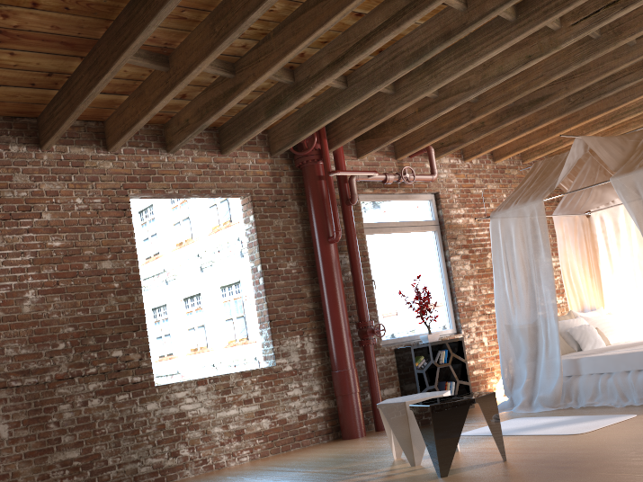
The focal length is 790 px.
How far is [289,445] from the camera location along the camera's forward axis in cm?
805

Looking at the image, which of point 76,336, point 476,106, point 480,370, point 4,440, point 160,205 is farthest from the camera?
point 160,205

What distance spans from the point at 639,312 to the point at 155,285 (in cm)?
2959

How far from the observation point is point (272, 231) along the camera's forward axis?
8.44 meters

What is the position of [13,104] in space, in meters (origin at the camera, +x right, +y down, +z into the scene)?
(-2.54, -1.12, 6.94)

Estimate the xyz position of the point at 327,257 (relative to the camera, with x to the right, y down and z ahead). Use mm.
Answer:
(72, 178, 8420)

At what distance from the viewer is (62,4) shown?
5.48 m

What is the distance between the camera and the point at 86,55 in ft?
20.5

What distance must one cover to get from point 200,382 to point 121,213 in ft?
5.72

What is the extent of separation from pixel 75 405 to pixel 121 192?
1.97 m

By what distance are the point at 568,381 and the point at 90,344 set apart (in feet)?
14.9

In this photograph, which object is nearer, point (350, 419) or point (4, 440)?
point (4, 440)

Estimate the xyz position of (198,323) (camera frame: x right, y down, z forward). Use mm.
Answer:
(-5001, 3394, 33077)

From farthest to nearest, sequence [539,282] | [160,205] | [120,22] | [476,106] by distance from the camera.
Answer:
1. [160,205]
2. [476,106]
3. [539,282]
4. [120,22]

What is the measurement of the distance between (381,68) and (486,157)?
3.91m

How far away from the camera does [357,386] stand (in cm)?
828

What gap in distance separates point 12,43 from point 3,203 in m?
1.63

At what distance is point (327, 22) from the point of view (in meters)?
5.72

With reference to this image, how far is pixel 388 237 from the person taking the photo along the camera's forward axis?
945 centimetres

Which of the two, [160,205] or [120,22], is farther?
[160,205]

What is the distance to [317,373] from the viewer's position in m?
8.41

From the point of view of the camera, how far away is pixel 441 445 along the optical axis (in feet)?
17.1
